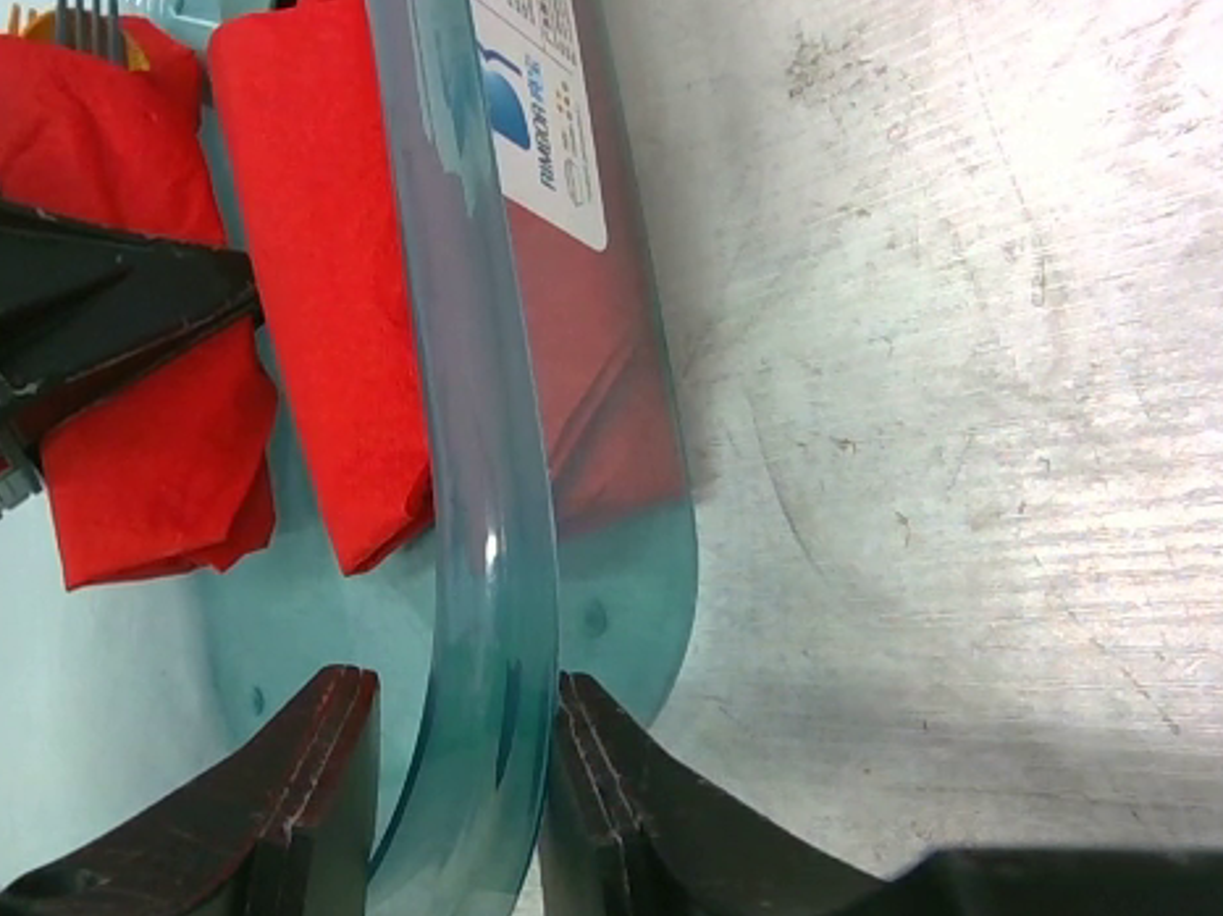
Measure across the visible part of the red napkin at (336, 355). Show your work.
Actual size ≈ 14.2 cm
Edges: (283, 10), (369, 568)
Apparent size = √((369 − 283)² + (568 − 10)²) = 565 px
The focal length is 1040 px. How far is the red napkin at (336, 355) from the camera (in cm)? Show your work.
Distance = focal length × actual size ÷ apparent size = 1040 × 14.2 ÷ 565 = 26.1 cm
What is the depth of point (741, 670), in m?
0.191
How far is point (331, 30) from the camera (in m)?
0.245
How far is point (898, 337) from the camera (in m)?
0.171
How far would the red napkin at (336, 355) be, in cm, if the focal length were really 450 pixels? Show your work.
Distance = focal length × actual size ÷ apparent size = 450 × 14.2 ÷ 565 = 11.3 cm
